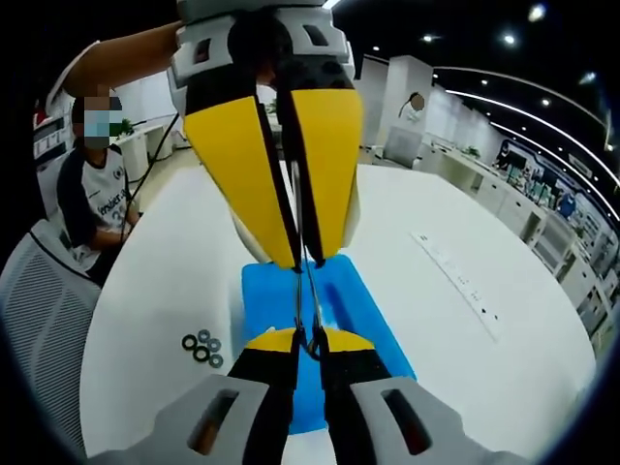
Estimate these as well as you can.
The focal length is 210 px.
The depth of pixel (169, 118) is 2.782 m.
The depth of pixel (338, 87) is 0.048 m.
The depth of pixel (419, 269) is 0.307 m.
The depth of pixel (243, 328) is 0.198 m.
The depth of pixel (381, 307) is 0.242 m.
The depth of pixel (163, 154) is 2.871 m.
